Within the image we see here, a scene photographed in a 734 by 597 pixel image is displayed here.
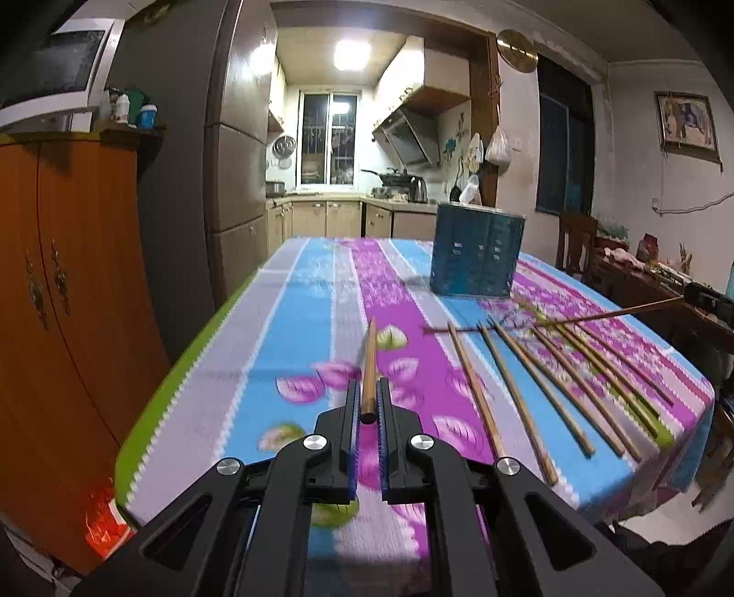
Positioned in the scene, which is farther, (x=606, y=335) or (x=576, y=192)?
(x=576, y=192)

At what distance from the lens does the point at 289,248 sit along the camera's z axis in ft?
2.224

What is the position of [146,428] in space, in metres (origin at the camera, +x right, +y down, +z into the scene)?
(-0.174, 0.091, 0.159)

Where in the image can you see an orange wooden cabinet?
(69, 322)

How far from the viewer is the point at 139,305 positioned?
2.163ft

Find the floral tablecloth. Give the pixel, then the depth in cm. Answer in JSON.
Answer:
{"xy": [285, 322], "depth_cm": 32.8}

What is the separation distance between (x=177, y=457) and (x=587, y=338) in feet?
1.622

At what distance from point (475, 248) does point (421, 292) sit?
0.362 feet

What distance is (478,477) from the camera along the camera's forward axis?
0.065 meters

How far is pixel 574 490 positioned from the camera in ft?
0.411

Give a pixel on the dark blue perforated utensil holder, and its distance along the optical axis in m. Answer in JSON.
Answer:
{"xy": [475, 249], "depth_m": 0.394}

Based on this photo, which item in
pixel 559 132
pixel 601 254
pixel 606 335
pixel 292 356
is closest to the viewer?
pixel 292 356

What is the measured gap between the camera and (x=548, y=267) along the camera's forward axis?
2.256 ft

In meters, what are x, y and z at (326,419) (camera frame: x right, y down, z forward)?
(-0.013, 0.036, 0.092)

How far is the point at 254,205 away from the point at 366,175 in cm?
264.3

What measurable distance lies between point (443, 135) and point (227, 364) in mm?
2506

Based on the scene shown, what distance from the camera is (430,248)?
2.423ft

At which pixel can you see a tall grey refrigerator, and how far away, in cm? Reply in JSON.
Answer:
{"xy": [230, 160], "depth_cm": 75.3}

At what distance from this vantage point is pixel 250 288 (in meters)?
0.422

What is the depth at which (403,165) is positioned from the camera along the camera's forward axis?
9.152 ft

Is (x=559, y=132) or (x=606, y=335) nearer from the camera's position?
(x=606, y=335)
